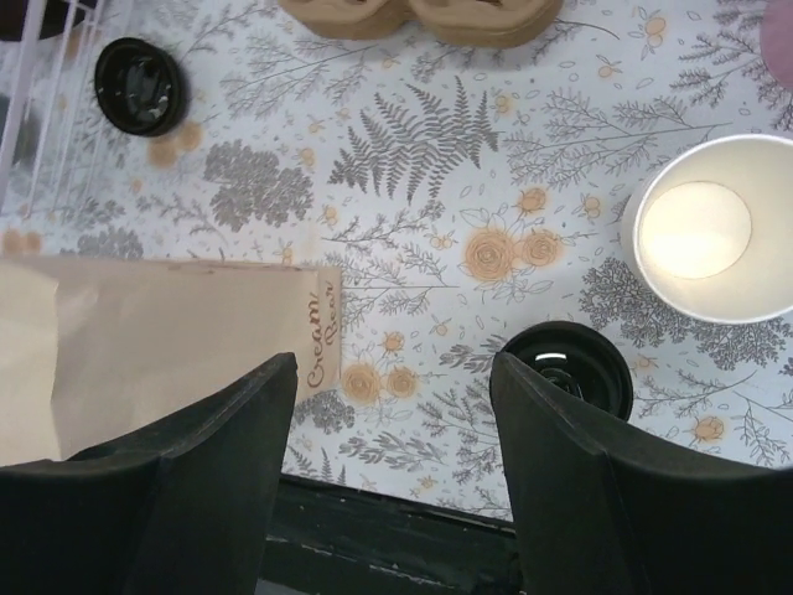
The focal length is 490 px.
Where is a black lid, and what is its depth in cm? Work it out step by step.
Position in the image: (571, 353)
Opposite edges: (526, 330), (632, 391)
Apparent size = sqrt((632 - 526)^2 + (391 - 330)^2) = 122 px
True size: about 7.2 cm
Distance from the camera = focal length * true size / apparent size = 490 * 7.2 / 122 = 28.9 cm
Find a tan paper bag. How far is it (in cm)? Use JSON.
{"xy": [114, 343], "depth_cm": 23.6}
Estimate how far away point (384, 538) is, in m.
0.48
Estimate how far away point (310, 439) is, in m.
0.49
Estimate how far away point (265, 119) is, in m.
0.47
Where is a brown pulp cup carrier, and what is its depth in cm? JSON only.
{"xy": [486, 24], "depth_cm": 31.9}
